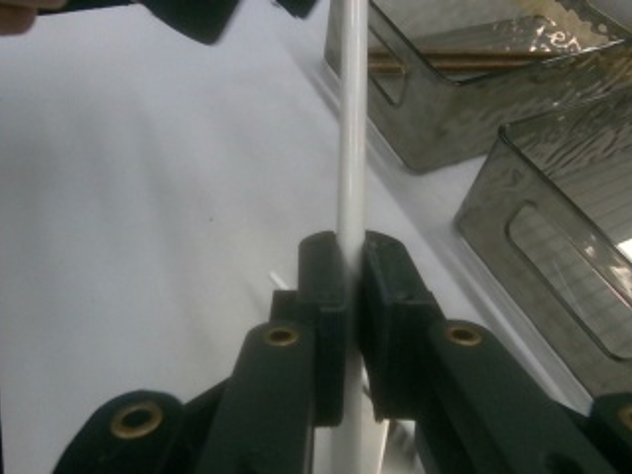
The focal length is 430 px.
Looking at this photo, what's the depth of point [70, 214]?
The depth is 260 mm.
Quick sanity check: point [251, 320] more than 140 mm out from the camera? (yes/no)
yes
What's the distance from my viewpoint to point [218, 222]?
Roughly 265 mm from the viewpoint.
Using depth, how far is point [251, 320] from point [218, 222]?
~70 mm
